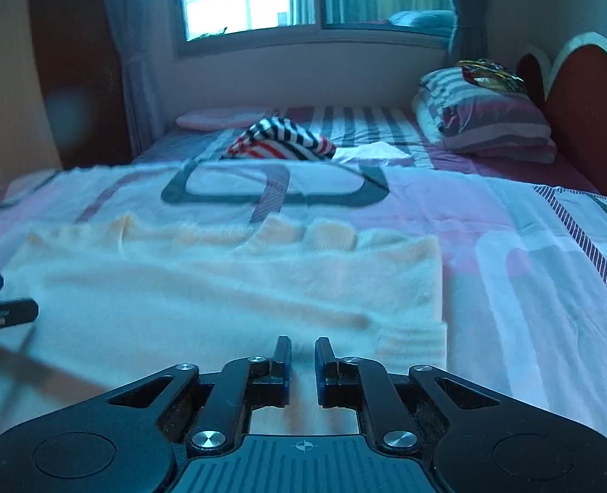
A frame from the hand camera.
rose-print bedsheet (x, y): Rose-print bedsheet not visible
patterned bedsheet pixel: (544,279)
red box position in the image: Not in frame
